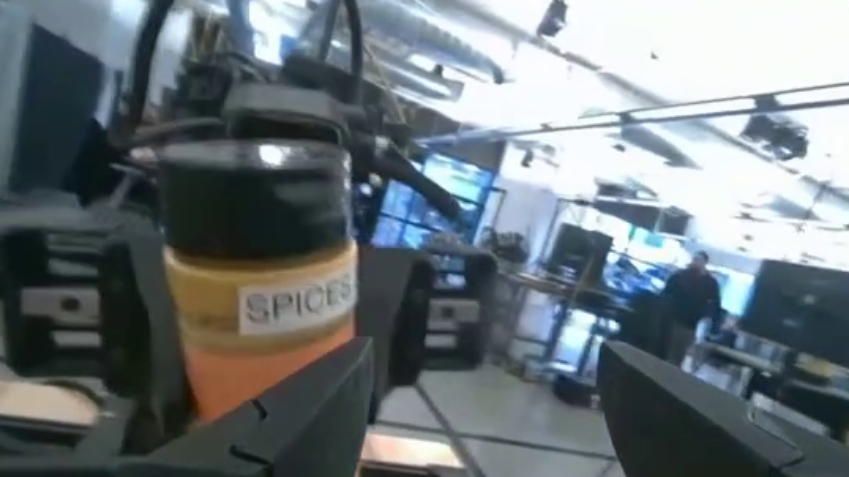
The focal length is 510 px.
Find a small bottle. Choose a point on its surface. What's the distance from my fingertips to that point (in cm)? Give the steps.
Where the fingertips would meet: at (497, 356), depth ≈ 10.9 cm
Small bottle: at (259, 253), depth ≈ 11.4 cm
Ahead = object depth - fingertip depth = 11.4 - 10.9 = 0.5 cm
Right of the fingertips ≈ -5.2 cm
Down from the fingertips ≈ -2.2 cm
Total distance = √(ahead² + right² + down²) = √(0.5² + (-5.2)² + (-2.2)²) = 5.7 cm
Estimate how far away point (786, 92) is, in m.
4.118
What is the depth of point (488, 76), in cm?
515.0
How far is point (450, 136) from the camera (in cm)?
544.9
